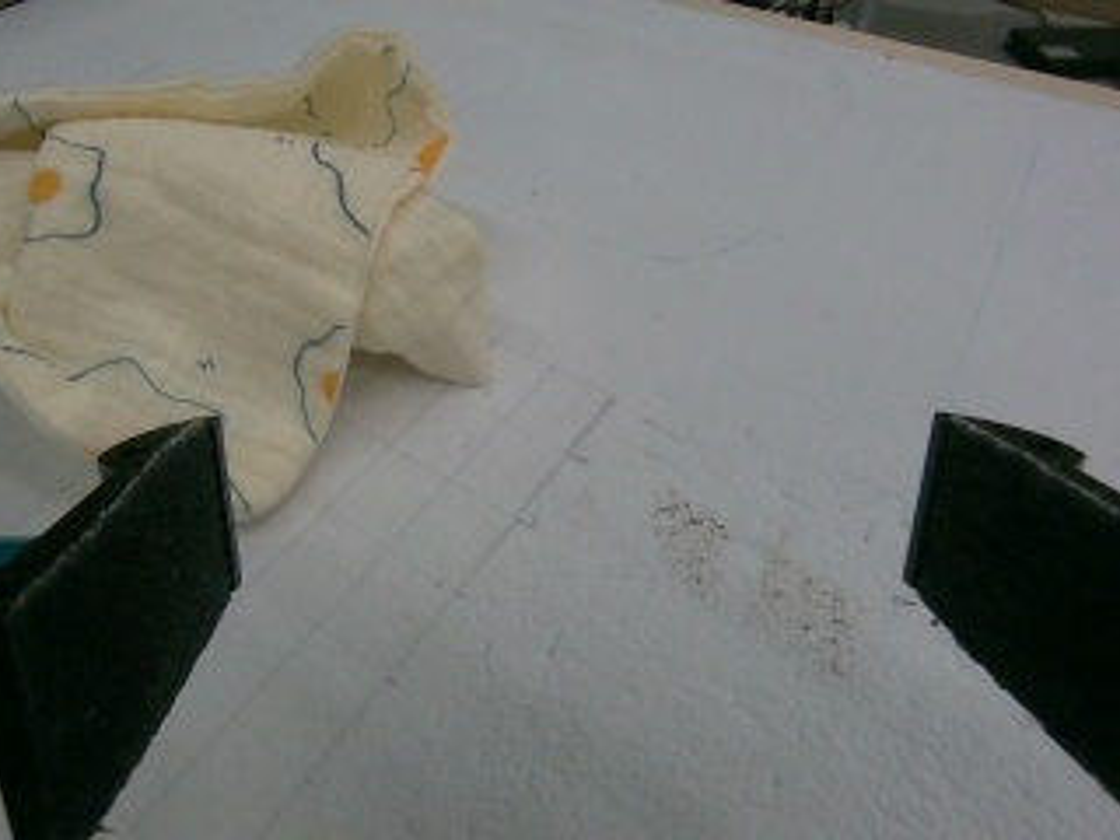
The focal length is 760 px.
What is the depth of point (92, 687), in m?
0.07
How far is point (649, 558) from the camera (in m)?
0.17
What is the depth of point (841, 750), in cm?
14.5
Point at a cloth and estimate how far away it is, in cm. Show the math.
Pixel: (194, 232)
Edges: (174, 85), (247, 516)
Span in pixels = √((247 - 174)² + (516 - 85)²) = 437 px
Real span ≈ 11.4 cm
Depth = focal length · real span / span in pixels = 760 · 11.4 / 437 = 19.8 cm
